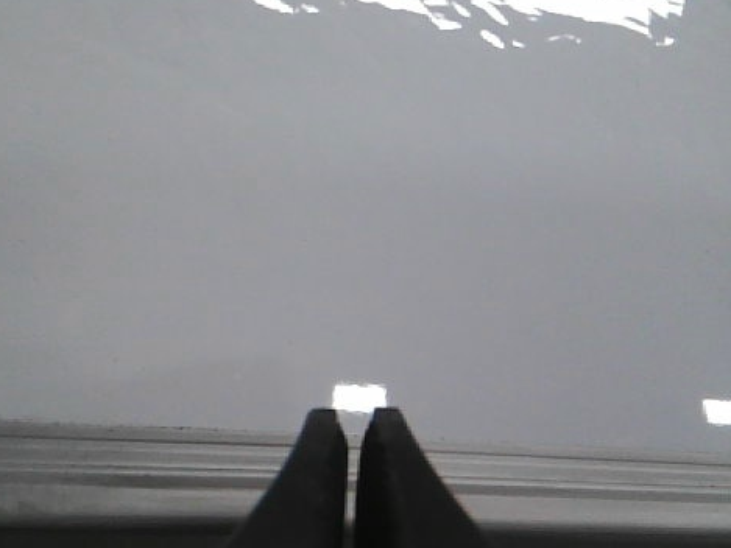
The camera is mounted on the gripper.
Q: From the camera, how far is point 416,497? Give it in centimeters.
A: About 8.8 cm.
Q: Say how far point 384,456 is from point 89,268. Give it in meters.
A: About 0.094 m.
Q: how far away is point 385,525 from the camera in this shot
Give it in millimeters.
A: I'd estimate 87 mm.
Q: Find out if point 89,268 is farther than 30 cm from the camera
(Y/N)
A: N
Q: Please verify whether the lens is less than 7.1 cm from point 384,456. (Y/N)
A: N
